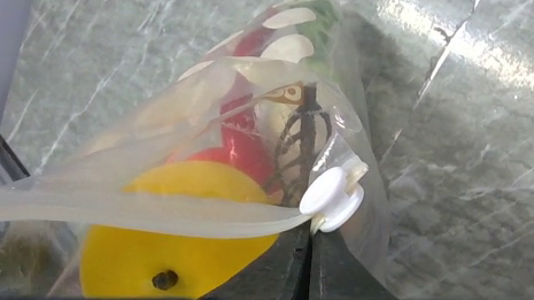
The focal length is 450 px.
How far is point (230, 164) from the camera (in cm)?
18.0
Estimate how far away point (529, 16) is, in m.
0.256
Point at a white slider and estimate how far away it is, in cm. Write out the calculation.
Location: (330, 201)
Endpoints: (311, 183), (347, 219)
Apparent span = sqrt((347 - 311)^2 + (219 - 183)^2) = 51 px
Actual span: about 1.5 cm
Depth = focal length * actual span / apparent span = 450 * 1.5 / 51 = 13.2 cm
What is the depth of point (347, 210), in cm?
12.2
